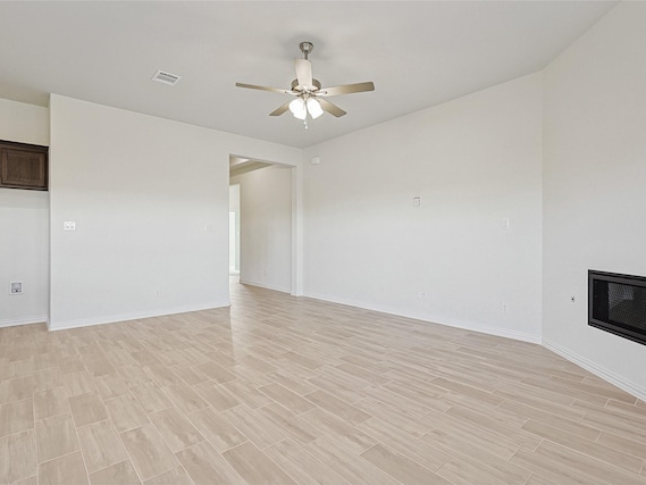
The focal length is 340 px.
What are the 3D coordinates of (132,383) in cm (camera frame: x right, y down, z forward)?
(-158, 117, 286)

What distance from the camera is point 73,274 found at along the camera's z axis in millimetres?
4636

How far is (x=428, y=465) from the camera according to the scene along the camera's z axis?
1780mm

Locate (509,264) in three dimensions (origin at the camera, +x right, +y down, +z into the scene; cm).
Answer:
(223, 26, 398)

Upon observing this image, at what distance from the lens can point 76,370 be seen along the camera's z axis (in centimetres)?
314

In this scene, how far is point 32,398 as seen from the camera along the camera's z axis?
2626 mm

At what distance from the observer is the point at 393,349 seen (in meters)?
3.65

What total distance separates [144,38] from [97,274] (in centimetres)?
321

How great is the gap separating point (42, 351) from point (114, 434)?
7.54 ft

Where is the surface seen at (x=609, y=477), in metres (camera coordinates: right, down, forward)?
(1.43, 1.17, 1.65)

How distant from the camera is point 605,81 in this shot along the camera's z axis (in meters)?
2.79

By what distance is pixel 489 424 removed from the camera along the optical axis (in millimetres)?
2145

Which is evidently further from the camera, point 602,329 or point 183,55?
point 183,55

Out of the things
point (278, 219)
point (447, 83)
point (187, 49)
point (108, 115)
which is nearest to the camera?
point (187, 49)

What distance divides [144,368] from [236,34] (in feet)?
10.4

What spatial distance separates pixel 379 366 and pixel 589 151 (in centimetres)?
274

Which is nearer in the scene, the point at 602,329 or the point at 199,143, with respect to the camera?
the point at 602,329

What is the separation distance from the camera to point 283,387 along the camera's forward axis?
273 centimetres

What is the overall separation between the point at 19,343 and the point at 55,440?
2635 millimetres

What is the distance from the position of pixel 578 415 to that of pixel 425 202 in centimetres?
318

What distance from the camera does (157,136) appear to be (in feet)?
17.4

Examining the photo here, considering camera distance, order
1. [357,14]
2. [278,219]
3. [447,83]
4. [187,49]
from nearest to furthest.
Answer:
[357,14] < [187,49] < [447,83] < [278,219]

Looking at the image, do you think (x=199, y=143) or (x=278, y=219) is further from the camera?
(x=278, y=219)
